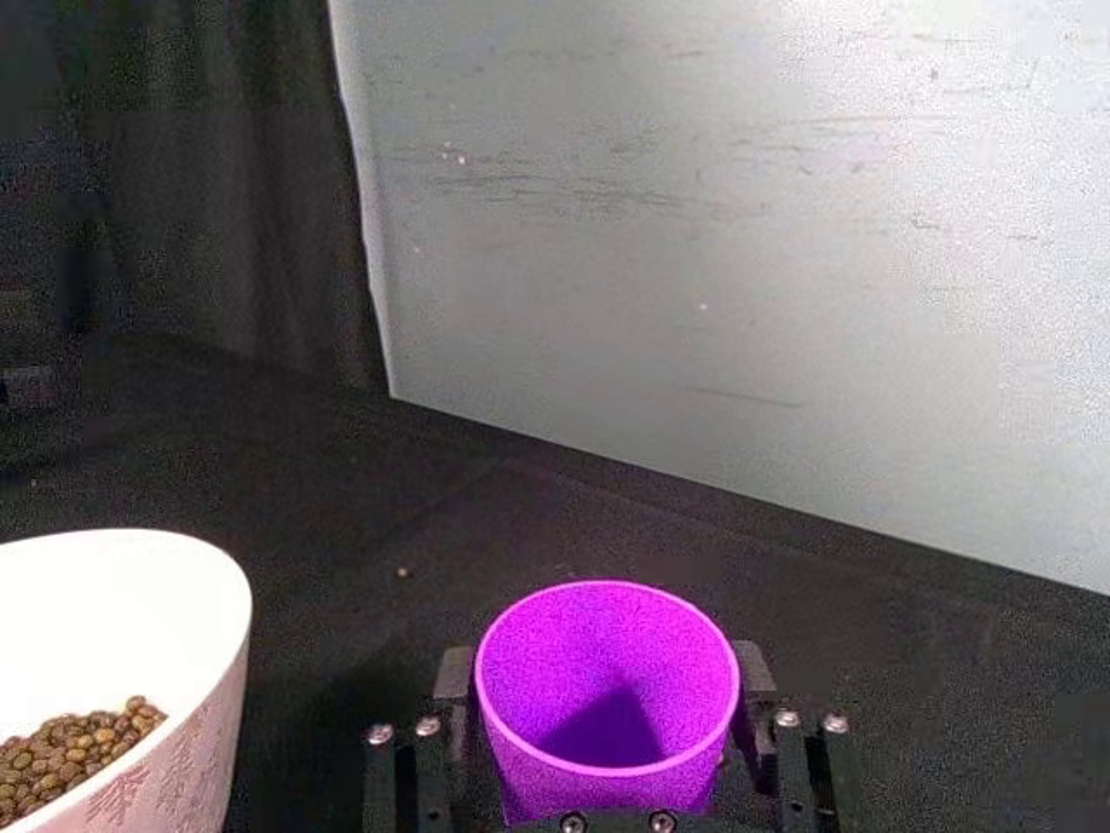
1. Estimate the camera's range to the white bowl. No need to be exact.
~9 inches.
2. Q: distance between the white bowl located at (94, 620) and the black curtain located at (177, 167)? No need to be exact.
~30 inches.
